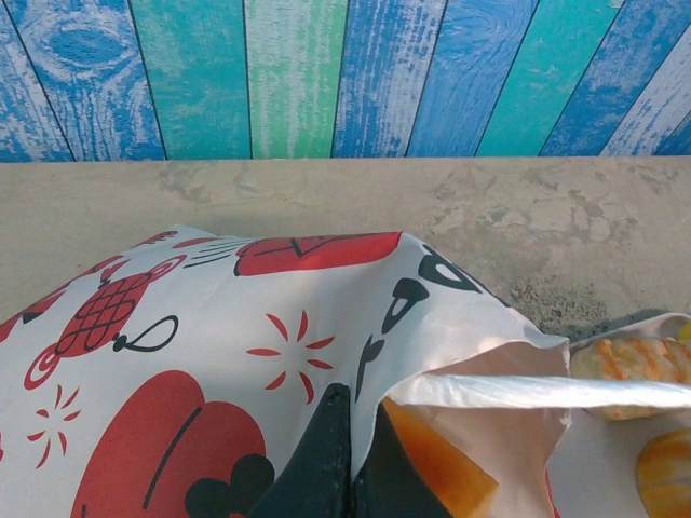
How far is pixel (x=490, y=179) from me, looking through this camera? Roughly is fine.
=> 50 cm
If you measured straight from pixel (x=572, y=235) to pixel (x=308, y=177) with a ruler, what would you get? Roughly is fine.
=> 30 cm
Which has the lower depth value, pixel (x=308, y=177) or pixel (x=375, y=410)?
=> pixel (x=375, y=410)
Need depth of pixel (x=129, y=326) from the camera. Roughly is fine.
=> 17 cm
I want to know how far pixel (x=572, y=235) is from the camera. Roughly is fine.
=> 46 cm
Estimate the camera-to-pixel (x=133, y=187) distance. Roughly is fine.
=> 43 cm
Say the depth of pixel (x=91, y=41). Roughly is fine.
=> 37 cm
